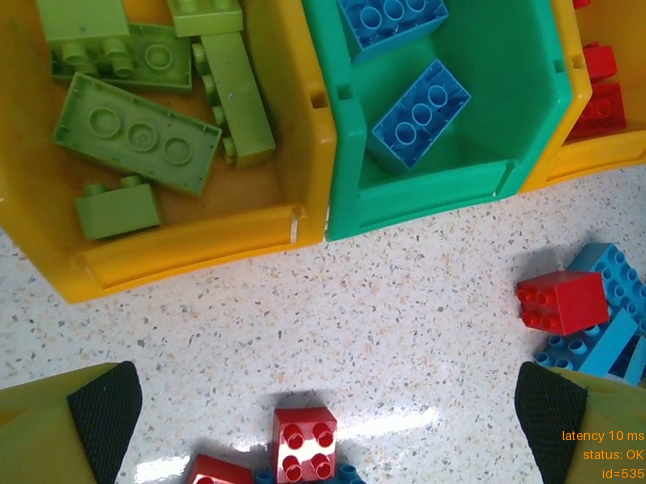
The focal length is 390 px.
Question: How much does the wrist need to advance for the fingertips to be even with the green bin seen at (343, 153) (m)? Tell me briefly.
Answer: The green bin seen at (343, 153) is 0.090 metres ahead.

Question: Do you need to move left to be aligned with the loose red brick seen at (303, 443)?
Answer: yes

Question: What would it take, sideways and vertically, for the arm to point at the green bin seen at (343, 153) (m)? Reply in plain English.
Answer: 0.005 metres to the right and 0.033 metres up to line up with the green bin seen at (343, 153).

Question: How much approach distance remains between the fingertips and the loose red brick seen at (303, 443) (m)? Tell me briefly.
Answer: 0.066 metres along the approach axis.

